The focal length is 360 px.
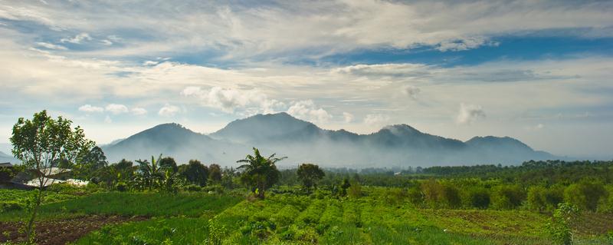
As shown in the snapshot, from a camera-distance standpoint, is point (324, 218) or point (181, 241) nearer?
point (181, 241)

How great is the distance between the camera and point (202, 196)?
55.1 meters

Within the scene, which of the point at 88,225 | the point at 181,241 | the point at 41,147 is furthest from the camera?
the point at 88,225

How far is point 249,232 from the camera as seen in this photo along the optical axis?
2403 cm

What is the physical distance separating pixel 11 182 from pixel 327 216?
6794 centimetres

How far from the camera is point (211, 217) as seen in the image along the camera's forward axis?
107 feet

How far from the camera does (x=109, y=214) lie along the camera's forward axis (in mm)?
35781

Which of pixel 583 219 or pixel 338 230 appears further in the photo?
pixel 583 219

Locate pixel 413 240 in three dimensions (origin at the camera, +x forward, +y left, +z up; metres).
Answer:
(23.98, -7.05, -7.74)

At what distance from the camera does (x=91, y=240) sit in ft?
63.9

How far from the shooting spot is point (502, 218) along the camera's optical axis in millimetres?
50438

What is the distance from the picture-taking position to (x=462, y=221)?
4416 centimetres

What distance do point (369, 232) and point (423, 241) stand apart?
396cm

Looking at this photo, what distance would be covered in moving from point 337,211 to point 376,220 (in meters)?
7.14

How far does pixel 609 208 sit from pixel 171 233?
77791mm

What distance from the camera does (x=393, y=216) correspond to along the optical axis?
134 ft

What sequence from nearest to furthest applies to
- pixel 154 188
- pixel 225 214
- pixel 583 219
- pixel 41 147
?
pixel 41 147 → pixel 225 214 → pixel 583 219 → pixel 154 188

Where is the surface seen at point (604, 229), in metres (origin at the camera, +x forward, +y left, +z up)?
(44.78, -36.78, -13.12)

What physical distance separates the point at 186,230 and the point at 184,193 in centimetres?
4157

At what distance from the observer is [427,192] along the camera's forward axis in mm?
71688

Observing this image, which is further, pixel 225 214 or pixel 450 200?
pixel 450 200

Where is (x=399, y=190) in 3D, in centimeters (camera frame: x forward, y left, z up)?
(7412, -1899, -1391)

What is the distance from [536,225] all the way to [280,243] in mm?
39565
